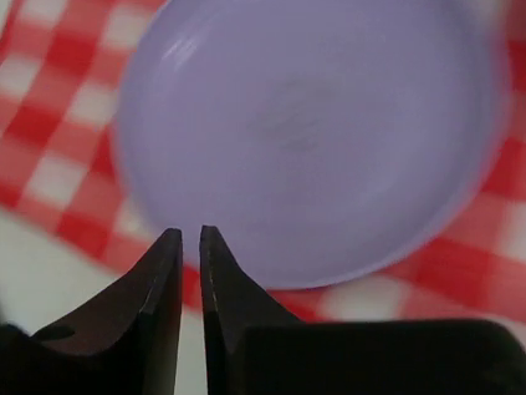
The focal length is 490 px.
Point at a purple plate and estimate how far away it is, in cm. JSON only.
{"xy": [312, 106], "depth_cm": 26.8}
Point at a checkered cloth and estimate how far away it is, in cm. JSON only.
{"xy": [517, 262], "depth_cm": 21.2}
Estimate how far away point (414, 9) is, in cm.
25.6
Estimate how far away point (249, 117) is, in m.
0.279
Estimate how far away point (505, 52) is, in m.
0.240
